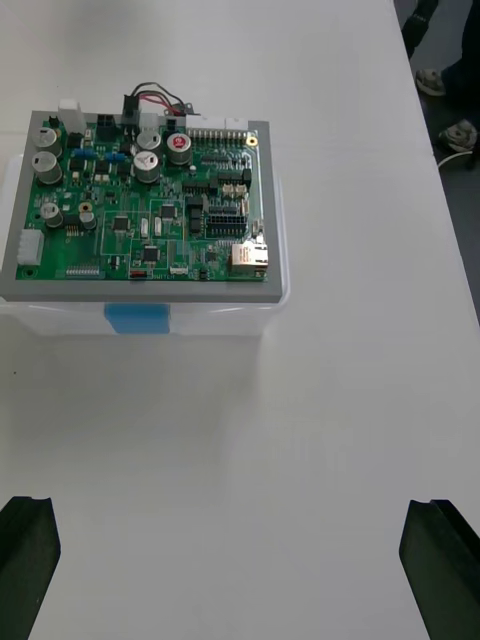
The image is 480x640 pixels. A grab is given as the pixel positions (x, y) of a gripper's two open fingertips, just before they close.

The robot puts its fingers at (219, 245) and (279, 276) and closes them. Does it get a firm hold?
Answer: Yes

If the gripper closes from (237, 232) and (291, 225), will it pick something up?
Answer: No

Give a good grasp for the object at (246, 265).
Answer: [[248, 237], [248, 287]]

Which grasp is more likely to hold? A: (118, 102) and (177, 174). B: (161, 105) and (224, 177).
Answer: A

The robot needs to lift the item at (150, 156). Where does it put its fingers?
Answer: [[115, 103], [180, 175]]

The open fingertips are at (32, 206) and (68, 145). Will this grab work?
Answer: No

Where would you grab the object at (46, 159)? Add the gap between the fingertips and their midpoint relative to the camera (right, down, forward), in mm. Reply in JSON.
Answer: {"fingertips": [[28, 174], [71, 169]], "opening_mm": 30, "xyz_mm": [-136, -110, 287]}

